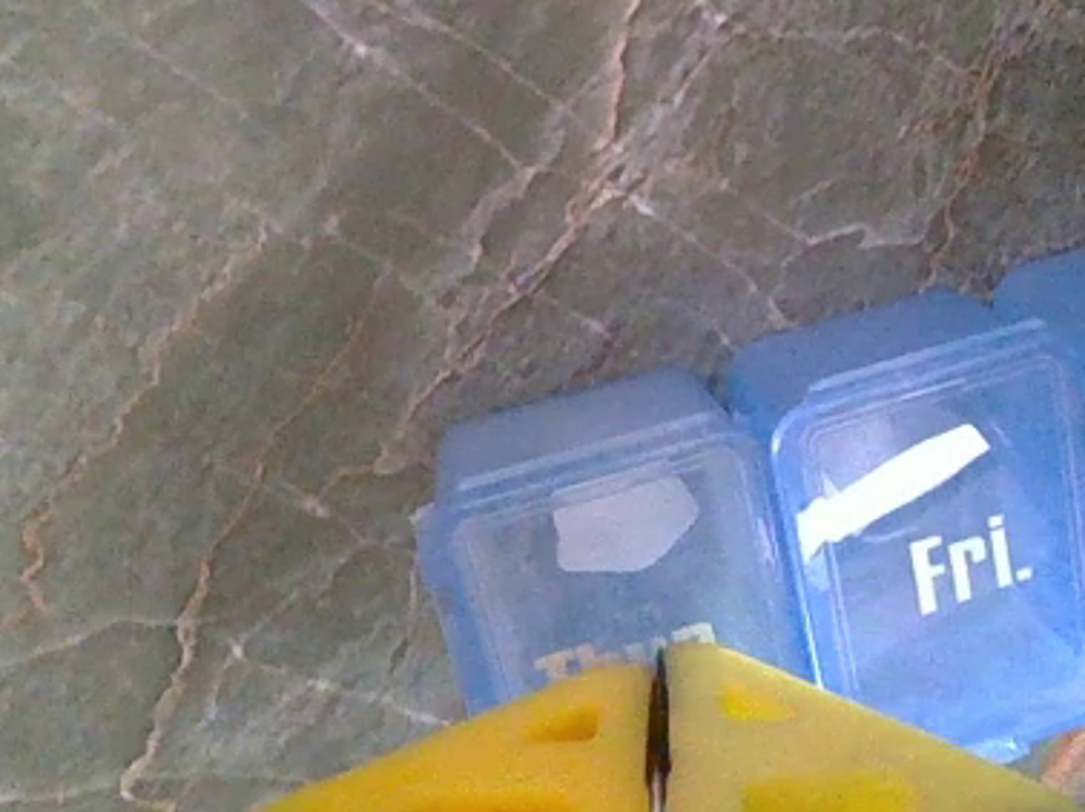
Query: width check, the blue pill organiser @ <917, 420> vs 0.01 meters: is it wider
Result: yes
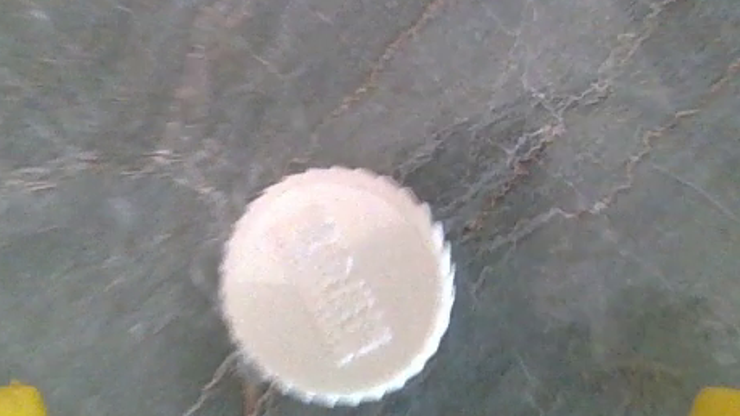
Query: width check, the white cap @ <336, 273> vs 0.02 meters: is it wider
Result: yes
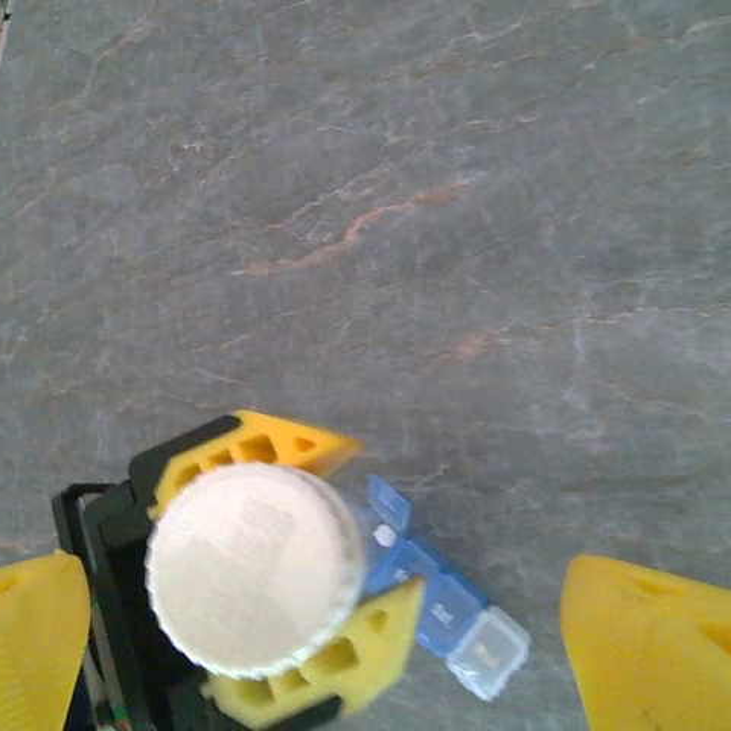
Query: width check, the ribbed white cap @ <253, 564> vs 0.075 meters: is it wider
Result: no
